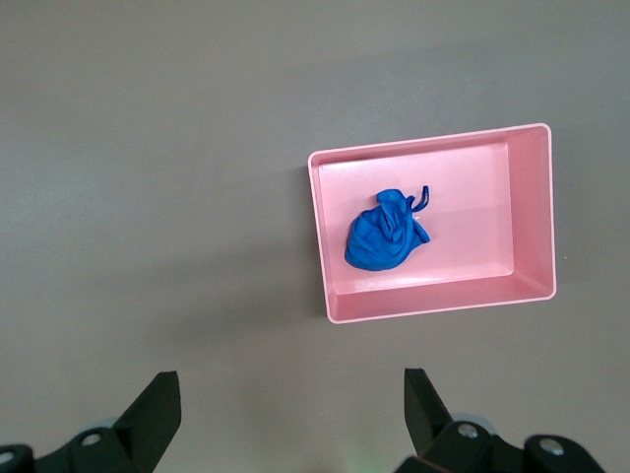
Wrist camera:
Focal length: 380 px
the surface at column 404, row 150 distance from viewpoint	58.3 cm
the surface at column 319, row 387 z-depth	66.3 cm
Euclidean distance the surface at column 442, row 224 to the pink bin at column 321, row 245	21.0 cm
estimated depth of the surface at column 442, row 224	61.1 cm
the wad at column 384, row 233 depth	58.0 cm
